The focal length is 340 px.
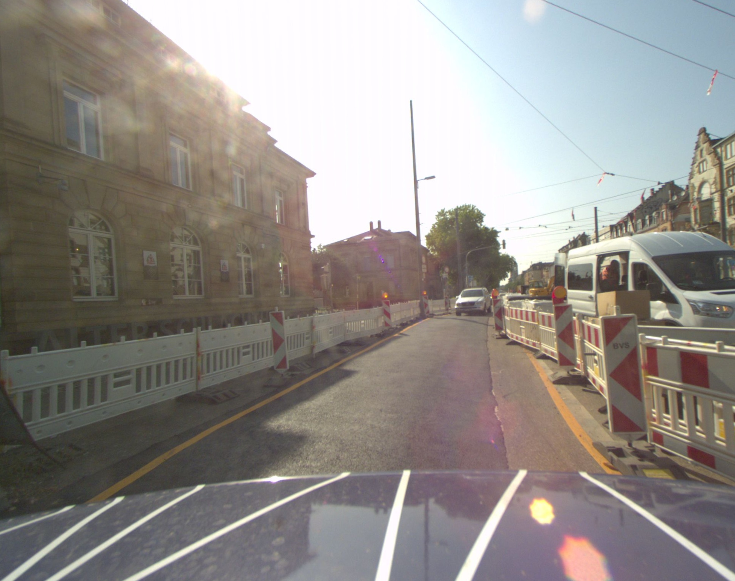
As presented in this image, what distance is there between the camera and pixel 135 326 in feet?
40.6

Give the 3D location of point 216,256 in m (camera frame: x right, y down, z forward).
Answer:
(-6.34, -1.43, 15.73)

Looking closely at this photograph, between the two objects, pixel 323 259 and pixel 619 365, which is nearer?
pixel 619 365

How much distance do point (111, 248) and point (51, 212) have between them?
73.6 inches

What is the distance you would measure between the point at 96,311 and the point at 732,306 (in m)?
15.5

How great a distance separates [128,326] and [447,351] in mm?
10299

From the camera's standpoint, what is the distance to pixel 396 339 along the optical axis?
1172 cm

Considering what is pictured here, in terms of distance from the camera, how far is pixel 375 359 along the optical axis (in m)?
8.29

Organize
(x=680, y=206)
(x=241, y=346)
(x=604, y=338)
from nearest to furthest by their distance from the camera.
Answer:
(x=604, y=338) → (x=241, y=346) → (x=680, y=206)

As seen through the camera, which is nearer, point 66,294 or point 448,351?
point 448,351

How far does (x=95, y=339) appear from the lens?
35.2ft

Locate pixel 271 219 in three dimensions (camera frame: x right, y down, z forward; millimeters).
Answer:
(-4945, -3747, 19181)

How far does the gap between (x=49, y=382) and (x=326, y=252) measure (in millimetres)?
42910

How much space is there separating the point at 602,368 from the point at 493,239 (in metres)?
58.5

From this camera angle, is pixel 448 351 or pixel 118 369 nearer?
pixel 118 369

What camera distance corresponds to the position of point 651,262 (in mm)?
6463

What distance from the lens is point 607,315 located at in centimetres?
497

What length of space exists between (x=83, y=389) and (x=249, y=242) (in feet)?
46.7

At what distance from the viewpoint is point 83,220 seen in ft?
37.7

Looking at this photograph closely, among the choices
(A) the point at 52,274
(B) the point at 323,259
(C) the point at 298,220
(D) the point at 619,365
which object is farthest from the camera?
(B) the point at 323,259

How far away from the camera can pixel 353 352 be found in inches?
397

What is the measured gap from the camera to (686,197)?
4936 centimetres

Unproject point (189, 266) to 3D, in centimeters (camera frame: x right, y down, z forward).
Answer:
(-703, -93, 1484)
